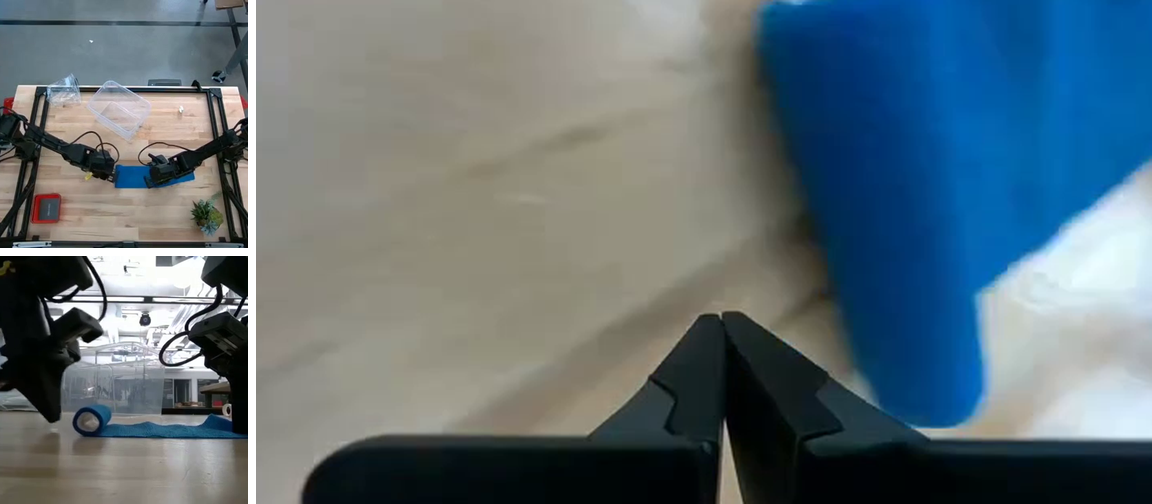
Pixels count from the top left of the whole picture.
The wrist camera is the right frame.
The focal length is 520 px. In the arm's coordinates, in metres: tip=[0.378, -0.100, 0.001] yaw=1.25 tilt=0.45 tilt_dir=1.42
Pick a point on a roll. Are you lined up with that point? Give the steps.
Roll: at (884, 162)
Spot straight below the gripper: (695, 313)
Error right in the image ~ 0.035 m
Error up in the image ~ 0.036 m
Image right, in the arm's axes = (cos(yaw), sin(yaw)) = (cos(1.25), sin(1.25)) = (0.315, 0.949)
Image up, in the arm's axes = (-sin(yaw), cos(yaw)) = (-0.949, 0.315)
Move = error right * image right + error up * image up = 0.035 * (0.315, 0.949) + 0.036 * (-0.949, 0.315) = (-0.023, 0.045) m
New position = tip + move = (0.378, -0.100) + (-0.023, 0.045) = (0.355, -0.055) m
Length of the move = sqrt((-0.023)**2 + 0.045**2) = 0.051 m
Lined up (within 0.02 m)? 0.051 >= 0.02, so no
